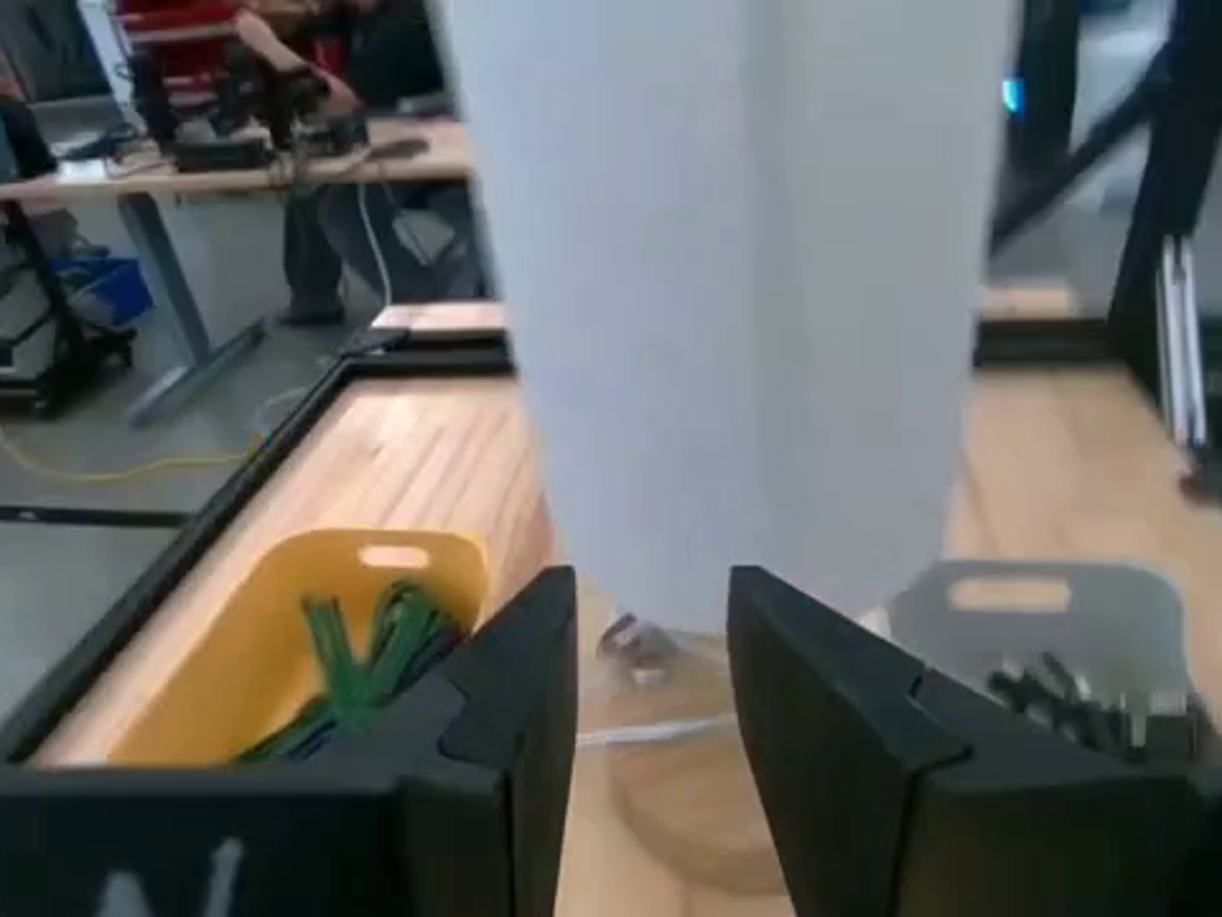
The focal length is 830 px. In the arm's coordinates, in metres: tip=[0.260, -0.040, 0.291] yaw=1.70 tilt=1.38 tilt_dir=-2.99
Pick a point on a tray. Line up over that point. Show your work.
Tray: pixel (1034, 625)
Spot straight below the gripper: below the image
Offset right in the image ≈ 0.210 m
Offset up in the image ≈ 0.247 m
Image right, in the arm's axes = (cos(yaw), sin(yaw)) = (cos(1.70), sin(1.70)) = (-0.129, 0.992)
Image up, in the arm's axes = (-sin(yaw), cos(yaw)) = (-0.992, -0.129)
Move = offset right · image right + offset up · image up = 0.210 · (-0.129, 0.992) + 0.247 · (-0.992, -0.129) = (-0.272, 0.176) m
New position = tip + move = (0.260, -0.040) + (-0.272, 0.176) = (-0.012, 0.136) m
Length of the move = √((-0.272)² + 0.176²) = 0.324 m
Lined up before the move (within 0.02 m)? 0.324 ≥ 0.02, so no
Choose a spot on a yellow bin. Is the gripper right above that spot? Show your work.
Yellow bin: pixel (334, 612)
Spot straight below the gripper: below the image
Offset right in the image ≈ -0.180 m
Offset up in the image ≈ 0.293 m
Image right, in the arm's axes = (cos(yaw), sin(yaw)) = (cos(1.70), sin(1.70)) = (-0.129, 0.992)
Image up, in the arm's axes = (-sin(yaw), cos(yaw)) = (-0.992, -0.129)
Move = offset right · image right + offset up · image up = -0.180 · (-0.129, 0.992) + 0.293 · (-0.992, -0.129) = (-0.267, -0.216) m
New position = tip + move = (0.260, -0.040) + (-0.267, -0.216) = (-0.007, -0.256) m
Length of the move = √((-0.267)² + (-0.216)²) = 0.343 m
Lined up (within 0.02 m)? 0.343 ≥ 0.02, so no
